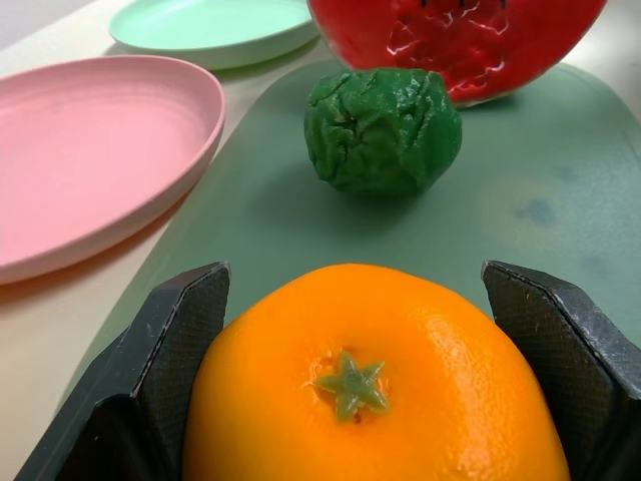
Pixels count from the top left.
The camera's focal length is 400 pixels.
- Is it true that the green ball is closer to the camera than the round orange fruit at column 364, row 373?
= no
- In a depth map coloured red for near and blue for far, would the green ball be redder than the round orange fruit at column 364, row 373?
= no
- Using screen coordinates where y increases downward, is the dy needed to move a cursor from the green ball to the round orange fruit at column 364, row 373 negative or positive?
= positive
